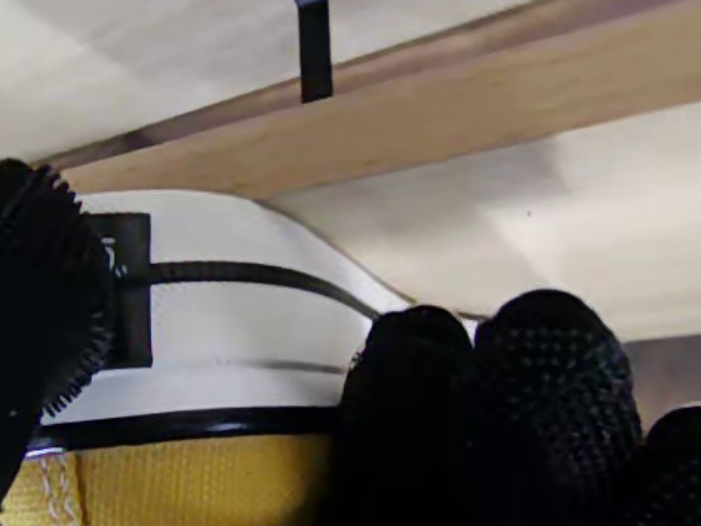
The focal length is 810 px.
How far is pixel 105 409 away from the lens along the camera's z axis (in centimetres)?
10.4

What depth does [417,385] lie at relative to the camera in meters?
0.11

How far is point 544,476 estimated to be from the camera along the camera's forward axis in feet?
0.30

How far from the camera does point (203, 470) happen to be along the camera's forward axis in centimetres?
10.6

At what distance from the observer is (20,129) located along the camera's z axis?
19.64 inches

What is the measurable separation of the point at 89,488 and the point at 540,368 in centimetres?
6.0

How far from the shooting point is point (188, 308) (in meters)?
0.11

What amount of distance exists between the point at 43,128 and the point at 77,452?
0.44m

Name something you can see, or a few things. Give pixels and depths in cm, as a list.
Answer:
- white heel rubber (227,314): 11.3 cm

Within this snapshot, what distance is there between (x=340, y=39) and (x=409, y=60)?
0.115ft

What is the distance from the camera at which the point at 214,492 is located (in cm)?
10.7

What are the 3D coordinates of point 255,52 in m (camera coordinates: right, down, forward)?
(-0.048, -0.104, 0.414)

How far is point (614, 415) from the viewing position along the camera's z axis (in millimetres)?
95

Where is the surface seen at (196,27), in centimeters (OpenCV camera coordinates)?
(-7.3, -11.0, 39.0)
